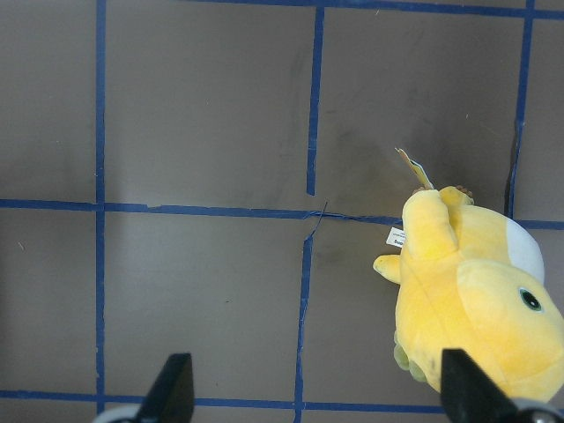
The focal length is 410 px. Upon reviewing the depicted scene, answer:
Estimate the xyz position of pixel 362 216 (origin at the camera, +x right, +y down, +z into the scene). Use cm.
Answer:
(9.2, 0.4, 47.6)

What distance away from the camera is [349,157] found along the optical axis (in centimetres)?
46.9

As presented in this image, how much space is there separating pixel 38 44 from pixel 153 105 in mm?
144

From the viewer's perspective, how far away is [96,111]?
1.517ft

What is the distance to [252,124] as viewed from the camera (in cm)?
46.5

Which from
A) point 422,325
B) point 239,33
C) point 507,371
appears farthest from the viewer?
point 239,33

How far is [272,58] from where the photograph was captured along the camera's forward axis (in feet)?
1.504

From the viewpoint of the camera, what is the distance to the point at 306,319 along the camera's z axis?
48.6 cm

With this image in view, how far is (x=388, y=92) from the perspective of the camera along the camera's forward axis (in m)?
0.463

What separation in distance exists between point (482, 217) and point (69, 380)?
0.492 metres

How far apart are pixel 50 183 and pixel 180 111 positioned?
171 mm

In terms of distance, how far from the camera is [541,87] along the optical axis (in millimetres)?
464

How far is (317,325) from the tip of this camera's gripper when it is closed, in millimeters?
337

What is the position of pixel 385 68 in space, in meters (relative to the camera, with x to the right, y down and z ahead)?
(0.115, -0.163, 0.461)

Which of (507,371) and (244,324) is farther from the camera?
(244,324)

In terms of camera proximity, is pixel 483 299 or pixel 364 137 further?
pixel 364 137

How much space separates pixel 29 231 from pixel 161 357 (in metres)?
0.213

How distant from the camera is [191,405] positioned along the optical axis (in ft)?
0.472

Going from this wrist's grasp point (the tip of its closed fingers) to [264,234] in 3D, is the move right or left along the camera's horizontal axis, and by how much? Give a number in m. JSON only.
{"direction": "left", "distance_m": 0.034}

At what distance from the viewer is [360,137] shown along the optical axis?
467 millimetres

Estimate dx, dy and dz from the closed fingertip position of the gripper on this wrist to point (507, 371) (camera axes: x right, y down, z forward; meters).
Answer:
(0.139, 0.049, 0.115)

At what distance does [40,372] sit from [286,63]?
1.529ft

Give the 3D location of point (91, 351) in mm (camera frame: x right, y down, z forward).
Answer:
(-229, 165, 487)

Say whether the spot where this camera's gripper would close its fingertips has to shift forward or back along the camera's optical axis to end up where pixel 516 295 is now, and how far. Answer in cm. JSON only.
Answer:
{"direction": "forward", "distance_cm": 12.3}

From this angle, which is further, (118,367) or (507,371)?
(118,367)

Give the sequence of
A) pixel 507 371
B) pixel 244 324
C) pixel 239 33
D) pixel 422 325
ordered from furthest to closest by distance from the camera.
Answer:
pixel 244 324, pixel 239 33, pixel 422 325, pixel 507 371

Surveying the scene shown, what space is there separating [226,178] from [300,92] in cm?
12.8
